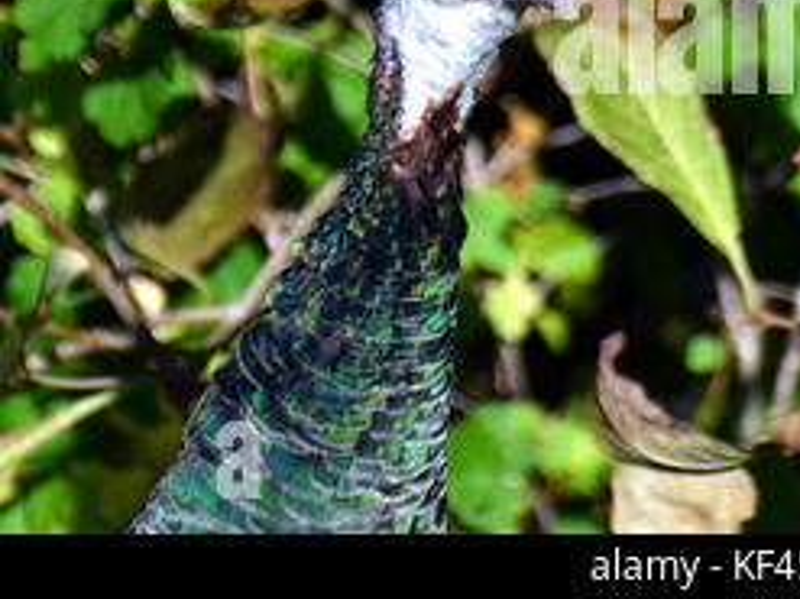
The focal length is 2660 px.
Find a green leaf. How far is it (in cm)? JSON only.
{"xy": [649, 121], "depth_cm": 83.3}
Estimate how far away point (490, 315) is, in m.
0.968
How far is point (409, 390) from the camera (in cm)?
74.7
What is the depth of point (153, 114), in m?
0.919
